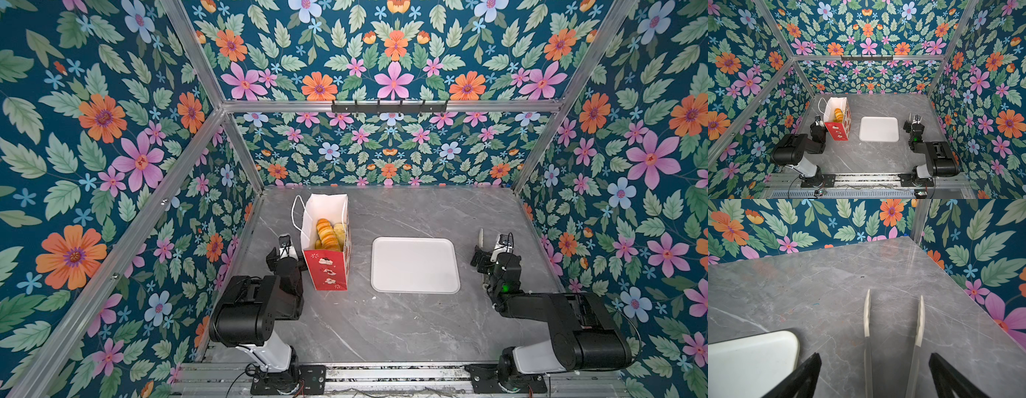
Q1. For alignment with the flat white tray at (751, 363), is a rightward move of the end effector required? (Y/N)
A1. N

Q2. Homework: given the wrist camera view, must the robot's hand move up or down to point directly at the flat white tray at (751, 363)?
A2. down

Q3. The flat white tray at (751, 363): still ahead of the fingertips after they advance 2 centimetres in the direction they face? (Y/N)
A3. Y

